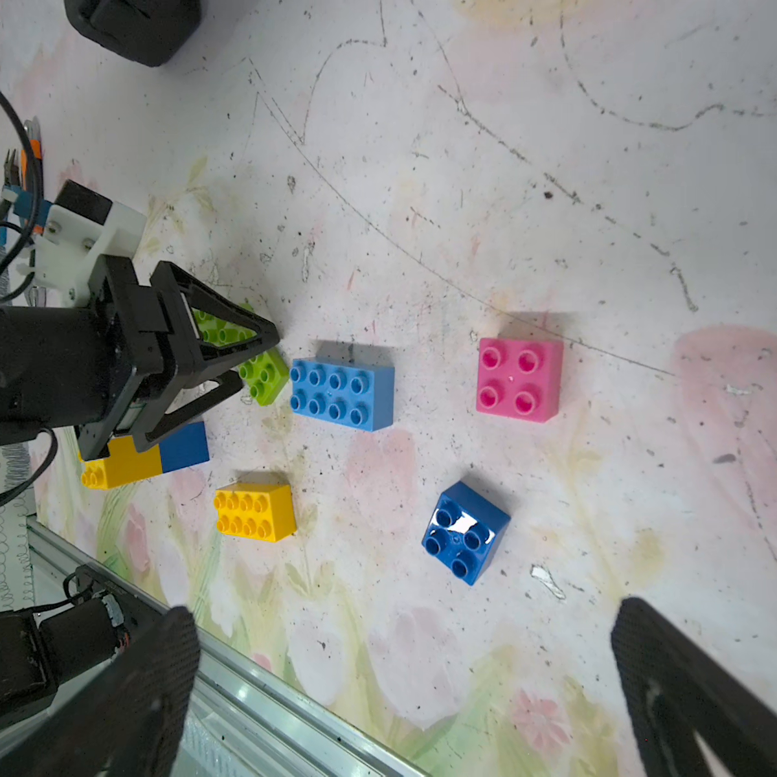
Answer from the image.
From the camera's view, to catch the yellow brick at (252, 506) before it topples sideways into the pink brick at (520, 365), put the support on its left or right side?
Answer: right
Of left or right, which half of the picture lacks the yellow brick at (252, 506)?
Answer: right
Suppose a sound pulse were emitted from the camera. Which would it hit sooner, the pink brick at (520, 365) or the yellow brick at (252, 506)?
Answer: the pink brick
